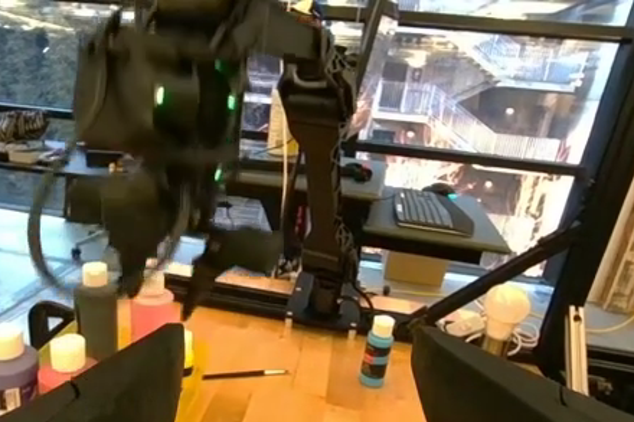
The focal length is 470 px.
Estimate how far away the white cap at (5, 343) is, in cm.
39.4
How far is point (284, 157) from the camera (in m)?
1.278
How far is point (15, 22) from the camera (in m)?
3.398
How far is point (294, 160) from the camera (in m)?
1.332
